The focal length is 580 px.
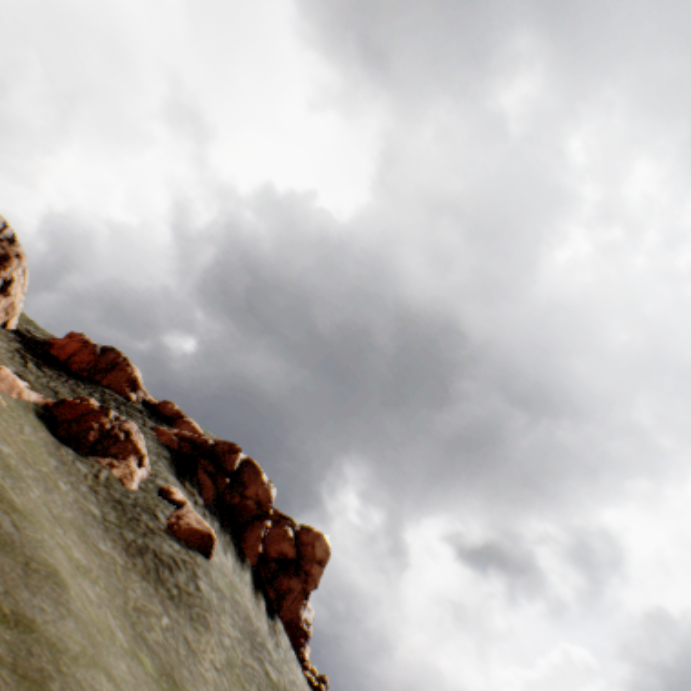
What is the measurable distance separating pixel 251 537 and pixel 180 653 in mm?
20052

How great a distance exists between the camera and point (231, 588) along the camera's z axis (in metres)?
33.0

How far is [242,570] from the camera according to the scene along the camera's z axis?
136 ft

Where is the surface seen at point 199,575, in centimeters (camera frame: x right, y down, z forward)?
(-666, 1080, 2963)

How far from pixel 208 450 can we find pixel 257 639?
14737 millimetres

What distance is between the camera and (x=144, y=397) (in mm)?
47825

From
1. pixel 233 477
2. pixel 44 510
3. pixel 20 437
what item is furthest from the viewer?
pixel 233 477

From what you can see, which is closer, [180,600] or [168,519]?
[180,600]

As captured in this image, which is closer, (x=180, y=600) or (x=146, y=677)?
(x=146, y=677)

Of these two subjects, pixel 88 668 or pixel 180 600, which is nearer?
pixel 88 668

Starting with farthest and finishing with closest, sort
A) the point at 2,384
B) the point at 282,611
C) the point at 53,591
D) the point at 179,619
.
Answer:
the point at 282,611 > the point at 2,384 > the point at 179,619 > the point at 53,591

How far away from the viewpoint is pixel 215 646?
87.0 ft

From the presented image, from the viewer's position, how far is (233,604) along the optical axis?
104 feet

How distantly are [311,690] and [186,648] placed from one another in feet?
86.4

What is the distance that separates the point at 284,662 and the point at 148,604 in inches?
897

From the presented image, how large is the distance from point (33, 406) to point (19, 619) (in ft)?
70.8

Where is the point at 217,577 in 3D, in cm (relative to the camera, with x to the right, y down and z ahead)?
(-624, 1171, 3173)

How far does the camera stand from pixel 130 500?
31227 millimetres

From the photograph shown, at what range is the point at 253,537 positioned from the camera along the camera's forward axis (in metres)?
43.2

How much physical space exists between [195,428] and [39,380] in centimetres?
1129

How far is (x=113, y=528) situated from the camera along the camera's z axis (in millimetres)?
27757

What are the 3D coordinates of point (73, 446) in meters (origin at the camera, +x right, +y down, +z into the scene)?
(-13.54, 5.00, 32.38)

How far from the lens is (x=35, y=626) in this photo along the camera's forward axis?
45.7ft
